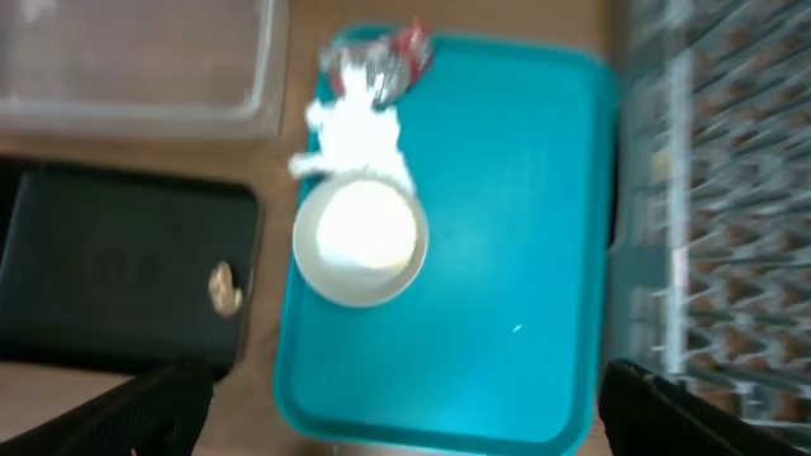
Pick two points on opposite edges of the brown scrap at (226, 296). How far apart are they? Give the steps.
Real size ≈ 4.7 cm
Edge pixels: (213, 269), (235, 313)
Apparent size = sqrt((235 - 213)^2 + (313 - 269)^2) = 49 px
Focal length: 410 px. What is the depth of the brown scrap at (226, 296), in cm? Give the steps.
Depth = focal length * real size / apparent size = 410 * 4.7 / 49 = 39.3 cm
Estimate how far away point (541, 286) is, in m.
0.41
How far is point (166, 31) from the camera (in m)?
0.44
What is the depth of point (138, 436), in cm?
7.1
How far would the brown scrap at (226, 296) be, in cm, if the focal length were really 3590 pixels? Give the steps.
Depth = focal length * real size / apparent size = 3590 * 4.7 / 49 = 344.3 cm
